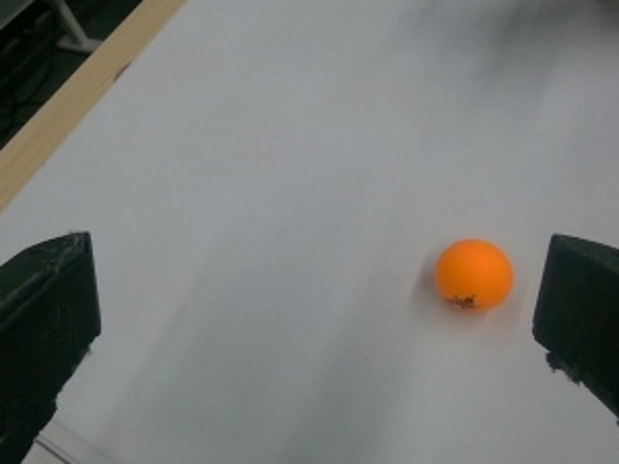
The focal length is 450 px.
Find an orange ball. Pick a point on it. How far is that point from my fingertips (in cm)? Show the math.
Where the fingertips would meet: pixel (314, 248), depth ≈ 11.4 cm
Orange ball: pixel (471, 271), depth ≈ 23.5 cm
Ahead = object depth − fingertip depth = 23.5 − 11.4 = 12.1 cm
Right of the fingertips ≈ 9.3 cm
Down from the fingertips ≈ 2.0 cm
Distance = √(ahead² + right² + down²) = √(12.1² + 9.3² + 2.0²) = 15.4 cm
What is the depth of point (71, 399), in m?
0.283
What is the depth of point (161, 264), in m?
0.325
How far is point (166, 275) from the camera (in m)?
0.320
